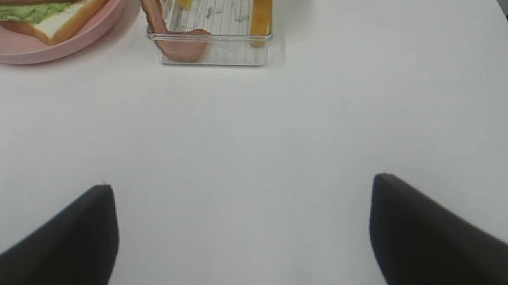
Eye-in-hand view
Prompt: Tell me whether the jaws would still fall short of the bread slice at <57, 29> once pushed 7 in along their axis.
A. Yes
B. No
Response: A.

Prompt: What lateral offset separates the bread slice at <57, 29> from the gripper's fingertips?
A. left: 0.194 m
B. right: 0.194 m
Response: A.

